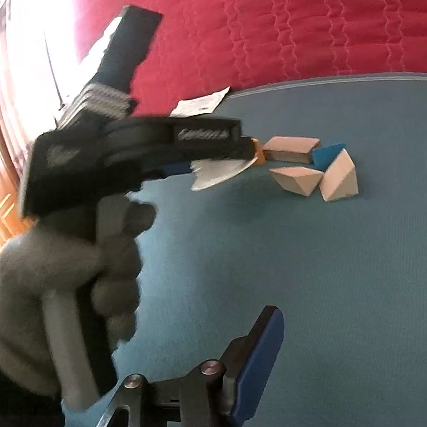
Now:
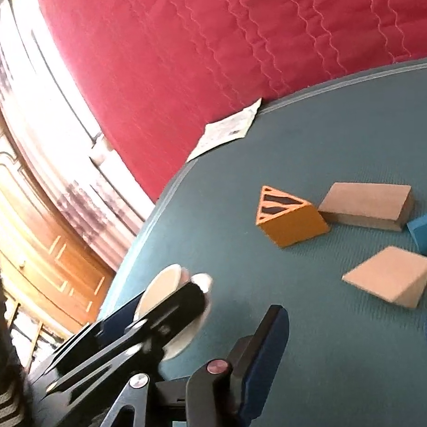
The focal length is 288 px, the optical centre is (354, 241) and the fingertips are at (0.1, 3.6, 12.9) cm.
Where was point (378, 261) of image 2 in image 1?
[291, 168]
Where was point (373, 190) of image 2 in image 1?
[297, 139]
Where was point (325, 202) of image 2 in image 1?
[266, 145]
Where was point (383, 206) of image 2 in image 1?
[300, 146]
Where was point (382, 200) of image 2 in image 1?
[300, 143]
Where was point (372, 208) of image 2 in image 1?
[294, 148]
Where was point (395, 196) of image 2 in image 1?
[309, 142]
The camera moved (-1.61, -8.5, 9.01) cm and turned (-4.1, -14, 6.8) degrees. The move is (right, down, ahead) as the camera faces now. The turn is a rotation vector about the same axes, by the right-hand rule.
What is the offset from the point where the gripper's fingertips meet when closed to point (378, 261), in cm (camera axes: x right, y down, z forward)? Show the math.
Same point in image 1: (291, 168)
Lens distortion: small
Without the rotation = (291, 168) rotated by (4.1, 14, -6.8) degrees = (352, 152)
Disparity in y = 152 − 261 = -109 px
Pixels from centre = 152 − 241 = -89 px
Depth = (focal length × move down − pixels from centre × move ahead) ÷ disparity = (288 × (-8.5) − (-89) × 9.01) ÷ (-109) = (-2448 − (-801.89)) ÷ (-109) = -1646.11 ÷ (-109) = 15.1 cm
Right of the camera = (x − centre x) × depth ÷ focal length = (378 − 354) × 15.1 ÷ 288 = 1.3 cm
Down from the camera = (y − centre y) × depth ÷ focal length = (261 − 241) × 15.1 ÷ 288 = 1.0 cm
From the fingertips = (right, down, depth) − fingertips = (1.3, 1.0, 15.1) − (0.1, 3.6, 12.9) = (1.2, -2.6, 2.2) cm
Between the fingers? no
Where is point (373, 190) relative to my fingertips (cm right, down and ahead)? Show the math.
Same point in image 1: (297, 139)
Lens distortion: too large to triangulate
Estimated depth ≈ 18.1 cm
Right of the camera = (x − centre x) × depth ÷ focal length = (373 − 354) × 18.1 ÷ 288 = 1.2 cm
Down from the camera = (y − centre y) × depth ÷ focal length = (190 − 241) × 18.1 ÷ 288 = -3.2 cm
From the fingertips = (right, down, depth) − fingertips = (1.2, -3.2, 18.1) − (0.1, 3.6, 12.9) = (1.1, -6.8, 5.2) cm
Between the fingers? no
